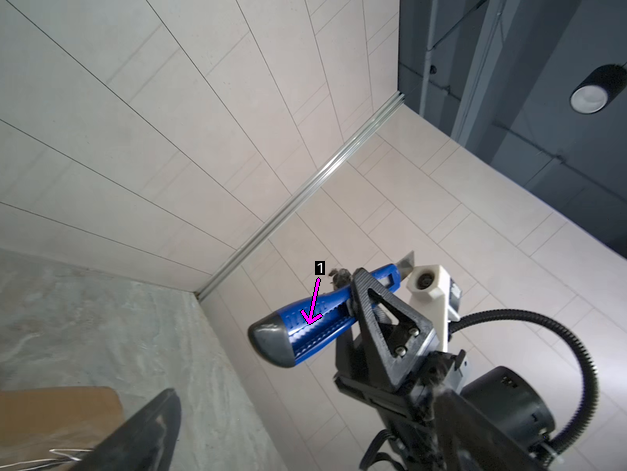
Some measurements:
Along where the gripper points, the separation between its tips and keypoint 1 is 2.8 inches.
